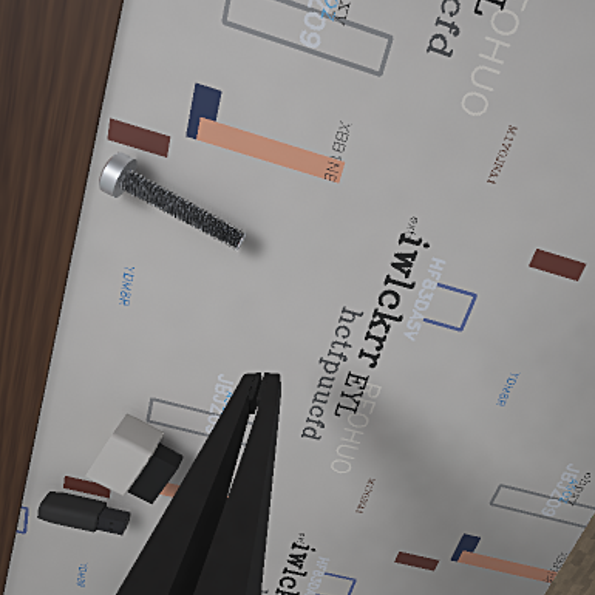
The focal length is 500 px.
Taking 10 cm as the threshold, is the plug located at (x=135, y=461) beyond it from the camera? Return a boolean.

true

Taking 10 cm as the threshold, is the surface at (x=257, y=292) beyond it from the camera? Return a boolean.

true

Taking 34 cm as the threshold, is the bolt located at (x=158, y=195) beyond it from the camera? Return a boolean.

false

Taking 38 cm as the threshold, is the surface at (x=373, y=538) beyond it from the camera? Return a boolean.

false

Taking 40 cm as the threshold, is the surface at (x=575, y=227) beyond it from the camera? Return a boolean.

false

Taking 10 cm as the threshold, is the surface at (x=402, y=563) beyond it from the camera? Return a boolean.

true

